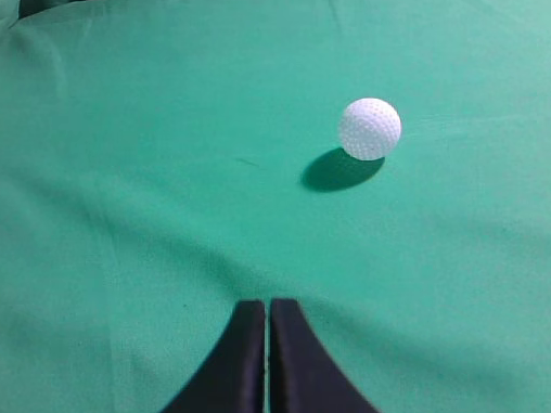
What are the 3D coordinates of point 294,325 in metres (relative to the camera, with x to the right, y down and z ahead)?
(0.004, 0.023, 0.103)

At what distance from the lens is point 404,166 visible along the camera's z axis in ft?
1.116

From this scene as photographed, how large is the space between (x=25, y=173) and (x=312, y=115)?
0.202 metres

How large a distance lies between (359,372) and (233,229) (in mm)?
109

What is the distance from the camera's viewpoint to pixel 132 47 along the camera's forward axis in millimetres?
468

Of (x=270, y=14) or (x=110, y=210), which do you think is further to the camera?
(x=270, y=14)

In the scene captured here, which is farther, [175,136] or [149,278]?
[175,136]

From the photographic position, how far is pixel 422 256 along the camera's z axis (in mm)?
292

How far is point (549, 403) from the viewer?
0.235 metres

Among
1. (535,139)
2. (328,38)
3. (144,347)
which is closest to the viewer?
(144,347)

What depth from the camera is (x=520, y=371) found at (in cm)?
24.6

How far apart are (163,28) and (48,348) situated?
32.2 centimetres

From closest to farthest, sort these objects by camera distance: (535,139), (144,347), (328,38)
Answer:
(144,347) < (535,139) < (328,38)

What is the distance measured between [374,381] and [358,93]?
223 millimetres

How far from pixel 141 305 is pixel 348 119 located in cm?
16.3

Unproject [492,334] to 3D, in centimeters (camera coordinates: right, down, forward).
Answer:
(10.3, 6.1, 25.8)

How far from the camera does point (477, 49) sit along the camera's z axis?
42.9cm

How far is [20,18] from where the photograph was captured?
52.3 centimetres

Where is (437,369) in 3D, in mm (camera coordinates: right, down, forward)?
(74, 75, 249)

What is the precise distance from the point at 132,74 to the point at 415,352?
0.314 m

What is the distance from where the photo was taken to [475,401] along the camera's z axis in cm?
23.9

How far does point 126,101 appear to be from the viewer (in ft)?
1.347

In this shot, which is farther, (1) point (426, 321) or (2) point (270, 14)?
(2) point (270, 14)
